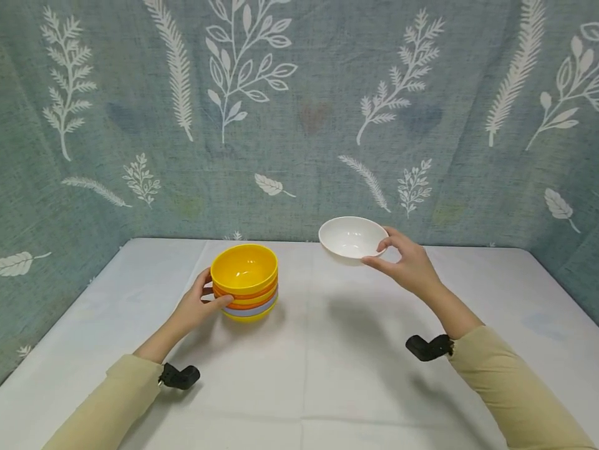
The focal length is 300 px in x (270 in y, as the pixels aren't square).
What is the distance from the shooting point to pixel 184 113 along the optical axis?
2.045 feet

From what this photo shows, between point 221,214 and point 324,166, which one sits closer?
point 324,166

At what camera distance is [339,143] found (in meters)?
0.650

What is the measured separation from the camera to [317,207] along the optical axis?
2.408ft

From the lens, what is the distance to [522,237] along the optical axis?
28.59 inches

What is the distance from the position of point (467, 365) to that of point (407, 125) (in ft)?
1.601

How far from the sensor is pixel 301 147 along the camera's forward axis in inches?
25.94

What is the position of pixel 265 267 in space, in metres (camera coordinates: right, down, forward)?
(-0.060, 0.082, 0.528)

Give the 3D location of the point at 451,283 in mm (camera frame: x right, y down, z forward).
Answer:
(323, 139, 654)

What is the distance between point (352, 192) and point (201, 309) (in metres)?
0.437

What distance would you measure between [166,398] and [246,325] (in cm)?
17.3

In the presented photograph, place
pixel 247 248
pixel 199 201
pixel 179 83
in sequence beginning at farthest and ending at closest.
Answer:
pixel 199 201
pixel 179 83
pixel 247 248

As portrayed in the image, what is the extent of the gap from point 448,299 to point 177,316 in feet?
1.270

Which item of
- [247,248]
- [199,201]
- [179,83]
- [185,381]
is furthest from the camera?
[199,201]

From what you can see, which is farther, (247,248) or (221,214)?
(221,214)

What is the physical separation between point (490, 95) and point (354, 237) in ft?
1.334

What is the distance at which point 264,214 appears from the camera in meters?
0.754

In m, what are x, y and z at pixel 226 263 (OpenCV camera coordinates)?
(-0.127, 0.075, 0.520)

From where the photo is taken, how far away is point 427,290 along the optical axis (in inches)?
16.44

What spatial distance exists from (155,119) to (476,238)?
0.797 meters

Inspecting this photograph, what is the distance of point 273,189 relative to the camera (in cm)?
72.0

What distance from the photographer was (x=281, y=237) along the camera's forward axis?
30.88 inches
